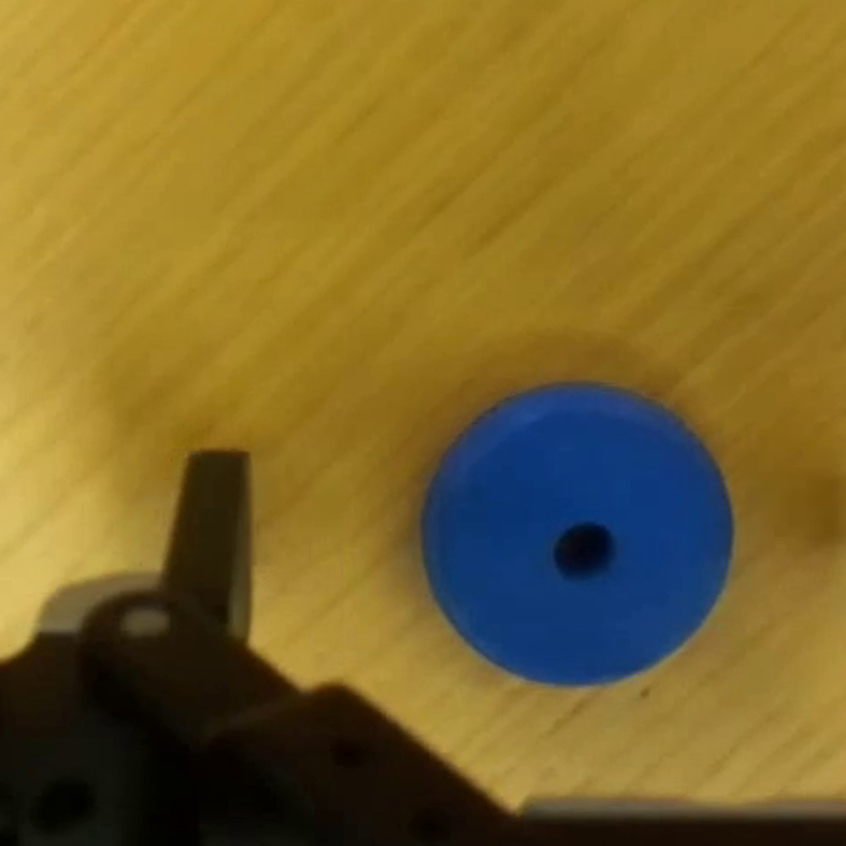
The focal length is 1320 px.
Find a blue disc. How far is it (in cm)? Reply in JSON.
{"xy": [573, 494], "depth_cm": 16.0}
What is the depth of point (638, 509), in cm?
16.0
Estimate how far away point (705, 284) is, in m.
0.163
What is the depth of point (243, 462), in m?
0.152
